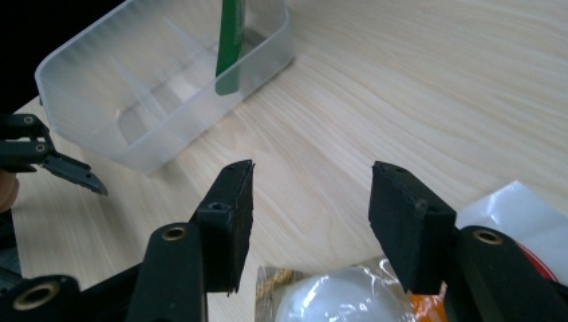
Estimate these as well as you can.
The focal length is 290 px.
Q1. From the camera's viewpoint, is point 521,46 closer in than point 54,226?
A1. yes

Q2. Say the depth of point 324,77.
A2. about 12.0in

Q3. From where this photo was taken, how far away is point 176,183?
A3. about 11.4in

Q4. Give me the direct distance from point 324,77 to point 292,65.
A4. about 1.8in

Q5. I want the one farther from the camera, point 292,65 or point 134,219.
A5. point 292,65

